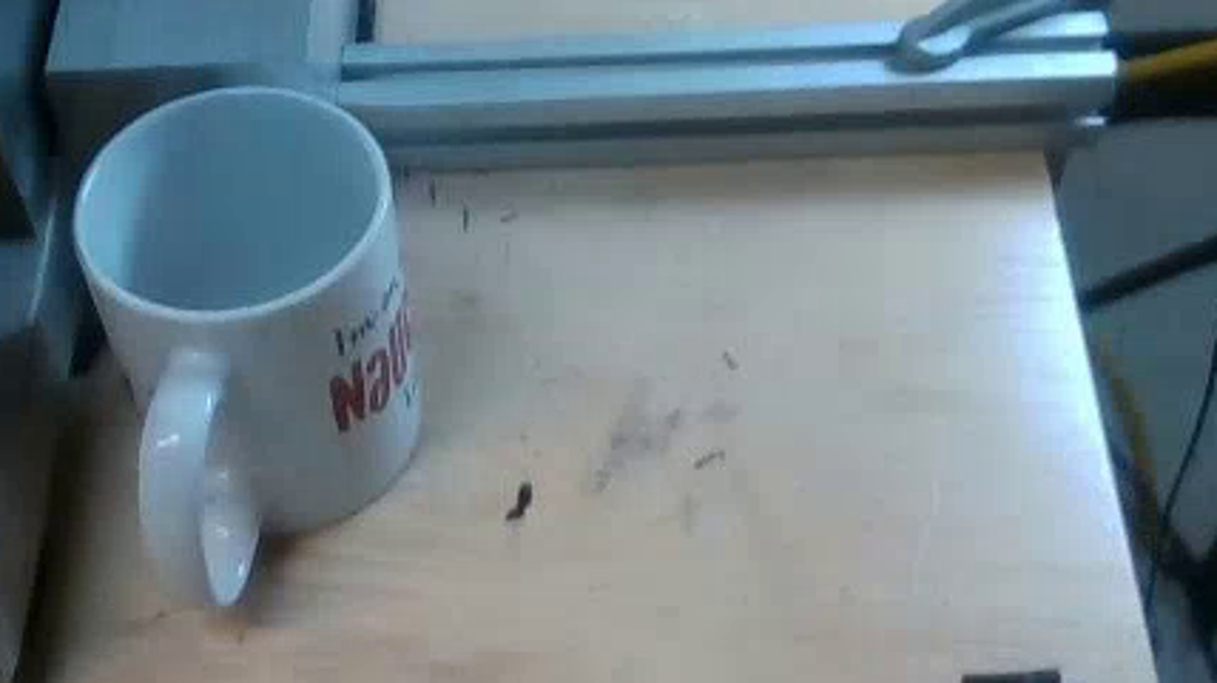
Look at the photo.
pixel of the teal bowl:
not found
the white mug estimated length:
124 millimeters
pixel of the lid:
not visible
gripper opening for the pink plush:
no pink plush in this image
